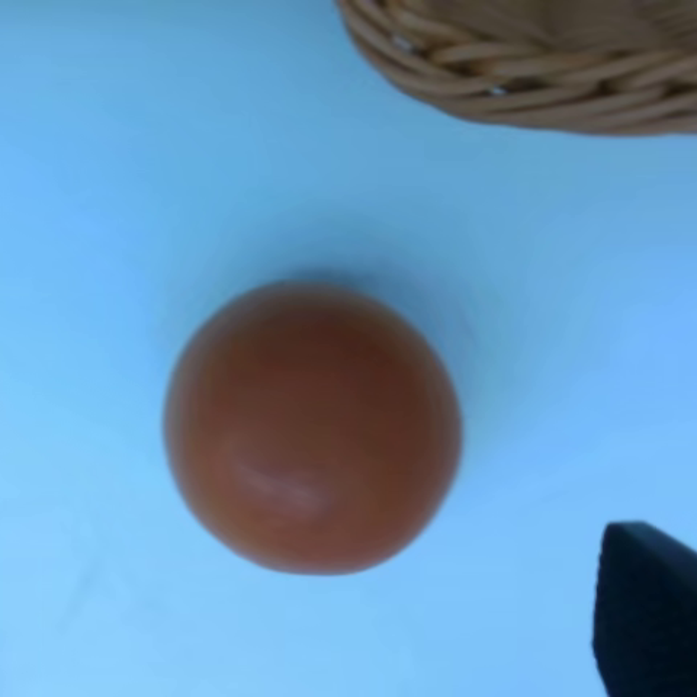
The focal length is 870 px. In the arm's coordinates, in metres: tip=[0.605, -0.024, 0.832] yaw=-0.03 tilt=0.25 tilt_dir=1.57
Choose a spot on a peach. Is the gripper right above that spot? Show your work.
Peach: pixel (312, 424)
Spot straight below the gripper: (261, 465)
Error right in the picture ≈ 0.010 m
Error up in the picture ≈ 0.008 m
Picture right, in the arm's axes = (cos(yaw), sin(yaw)) = (cos(-0.03), sin(-0.03)) = (1.000, -0.030)
Picture up, in the arm's axes = (-sin(yaw), cos(yaw)) = (0.030, 1.000)
Move = error right * picture right + error up * picture up = 0.010 * (1.000, -0.030) + 0.008 * (0.030, 1.000) = (0.010, 0.008) m
Goal = tip + move = (0.605, -0.024) + (0.010, 0.008) = (0.615, -0.016) m
Distance to move = sqrt(0.010^2 + 0.008^2) = 0.013 m
Lined up (within 0.02 m)? 0.013 < 0.02, so yes
